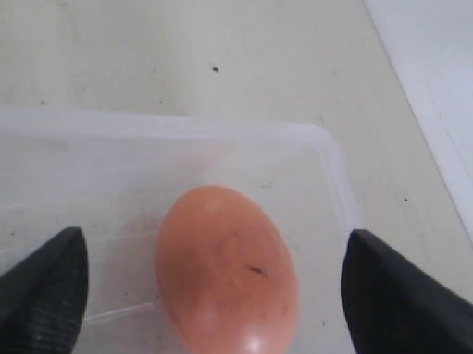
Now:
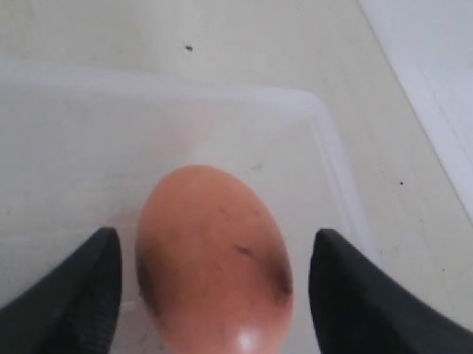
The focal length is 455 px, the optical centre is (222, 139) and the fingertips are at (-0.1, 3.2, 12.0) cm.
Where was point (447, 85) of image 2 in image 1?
[453, 108]
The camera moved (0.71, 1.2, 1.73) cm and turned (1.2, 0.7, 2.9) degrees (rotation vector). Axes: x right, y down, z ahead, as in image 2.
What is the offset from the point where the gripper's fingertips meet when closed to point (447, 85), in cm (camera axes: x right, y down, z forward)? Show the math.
In image 1: (453, 108)
Lens distortion: small
Corrected for the turn = (453, 108) rotated by (-1.2, -0.7, -2.9) degrees = (444, 106)
Parallax in y = 106 - 85 = 21 px
Pixels from centre = 106 - 139 = -33 px
Depth = (focal length * move down - pixels from centre * move ahead) / parallax = (455 * 1.2 - (-33) * 1.73) / 21 = (546 - (-57.09)) / 21 = 603.09 / 21 = 28.7 cm
Right of the camera = (x - centre x) * depth / focal length = (447 - 222) * 28.7 / 455 = 14.2 cm
Down from the camera = (y - centre y) * depth / focal length = (85 - 139) * 28.7 / 455 = -3.4 cm
From the fingertips = (right, down, depth) - fingertips = (14.2, -3.4, 28.7) - (-0.1, 3.2, 12.0) = (14.3, -6.6, 16.7) cm
If I closed now, would that point be between the fingertips? no
